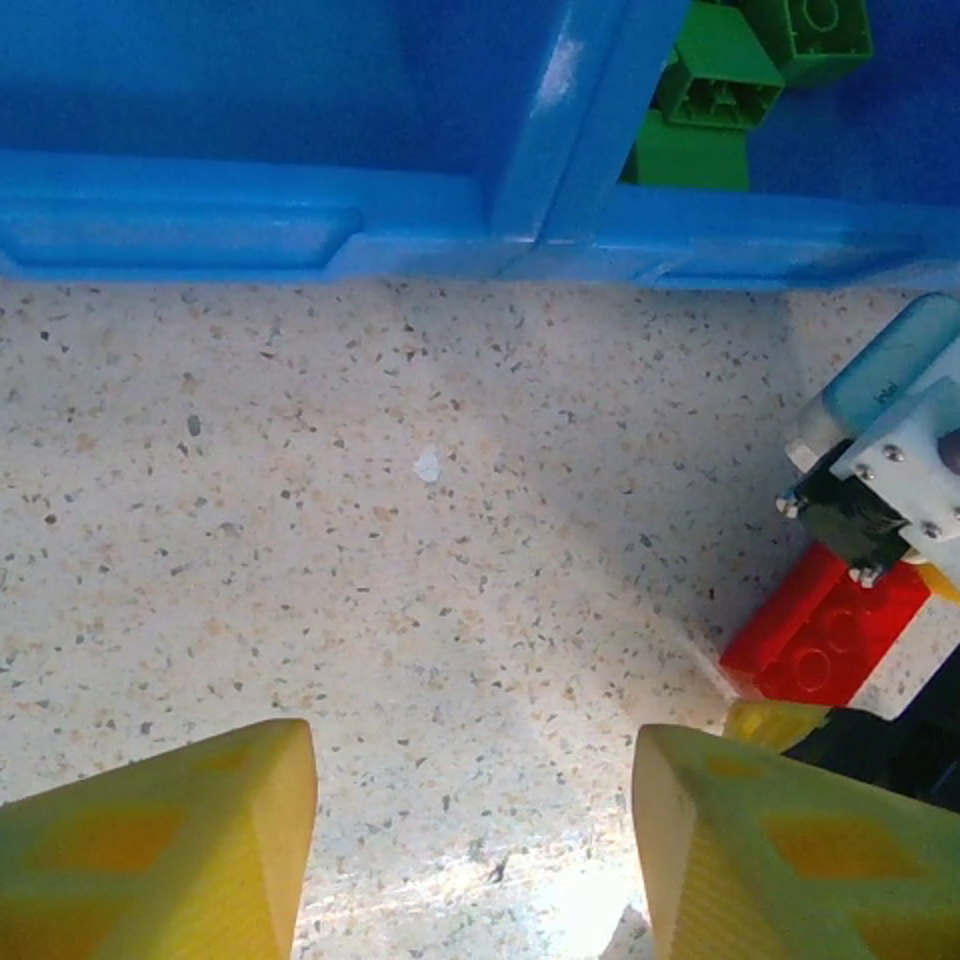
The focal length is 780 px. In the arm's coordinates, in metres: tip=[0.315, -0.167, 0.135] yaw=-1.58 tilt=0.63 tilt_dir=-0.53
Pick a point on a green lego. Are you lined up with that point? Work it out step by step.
Green lego: pixel (815, 41)
Where the gripper would land if lowered vertically: (318, 633)
Offset right in the image ≈ 0.144 m
Offset up in the image ≈ 0.178 m
Image right, in the arm's axes = (cos(yaw), sin(yaw)) = (cos(-1.58), sin(-1.58)) = (-0.009, -1.000)
Image up, in the arm's axes = (-sin(yaw), cos(yaw)) = (1.000, -0.009)
Move = offset right * image right + offset up * image up = 0.144 * (-0.009, -1.000) + 0.178 * (1.000, -0.009) = (0.177, -0.146) m
New position = tip + move = (0.315, -0.167) + (0.177, -0.146) = (0.492, -0.313) m
Distance to move = sqrt(0.177^2 + (-0.146)^2) = 0.229 m
Lined up (within 0.02 m)? 0.229 >= 0.02, so no
